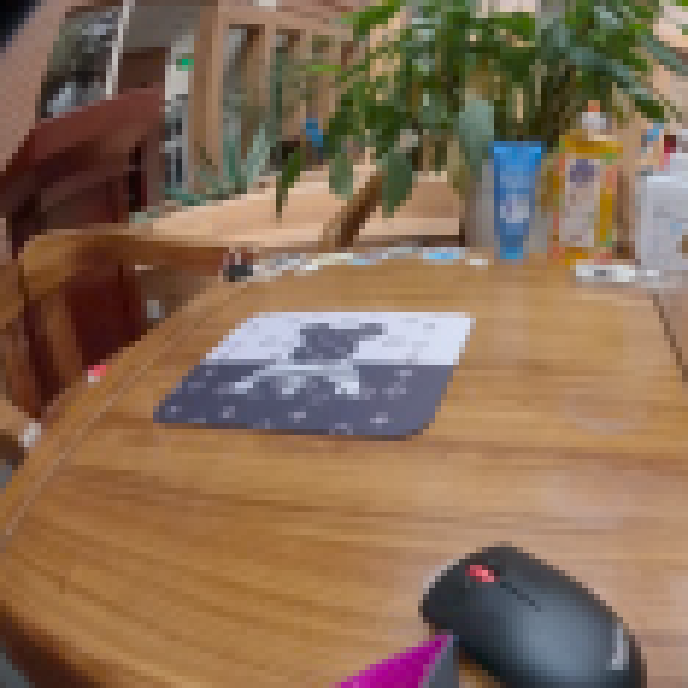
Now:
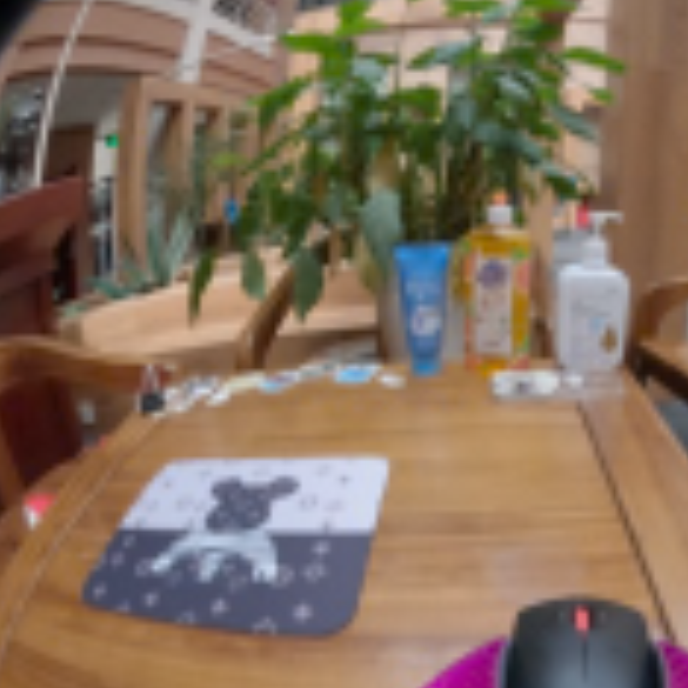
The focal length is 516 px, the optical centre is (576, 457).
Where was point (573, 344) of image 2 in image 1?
[652, 244]
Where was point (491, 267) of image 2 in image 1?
[580, 166]
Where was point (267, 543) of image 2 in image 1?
[351, 369]
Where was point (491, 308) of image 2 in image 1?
[578, 203]
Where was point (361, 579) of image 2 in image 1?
[440, 398]
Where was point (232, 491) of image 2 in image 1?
[319, 332]
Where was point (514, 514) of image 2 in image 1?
[586, 364]
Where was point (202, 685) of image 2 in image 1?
[270, 475]
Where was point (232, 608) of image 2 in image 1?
[311, 416]
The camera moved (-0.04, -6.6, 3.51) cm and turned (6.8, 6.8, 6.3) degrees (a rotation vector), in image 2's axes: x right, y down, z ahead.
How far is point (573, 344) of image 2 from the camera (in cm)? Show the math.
Same point in image 1: (652, 244)
Lens distortion: too large to triangulate
Depth by eye ≈ 62.5 cm
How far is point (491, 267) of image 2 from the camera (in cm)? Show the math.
Same point in image 1: (580, 166)
Lens distortion: too large to triangulate
Depth by eye ≈ 56.0 cm
